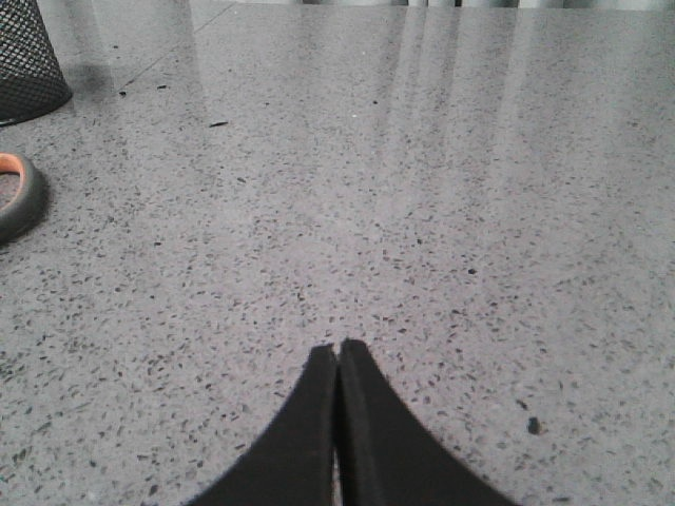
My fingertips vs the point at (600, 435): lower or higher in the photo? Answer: higher
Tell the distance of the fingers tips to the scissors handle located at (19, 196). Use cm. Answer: about 19.8 cm
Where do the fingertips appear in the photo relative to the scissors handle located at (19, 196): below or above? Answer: below
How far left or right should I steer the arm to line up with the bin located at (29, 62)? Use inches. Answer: 7.5 in to the left
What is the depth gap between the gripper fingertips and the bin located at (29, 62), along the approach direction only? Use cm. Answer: about 24.3 cm
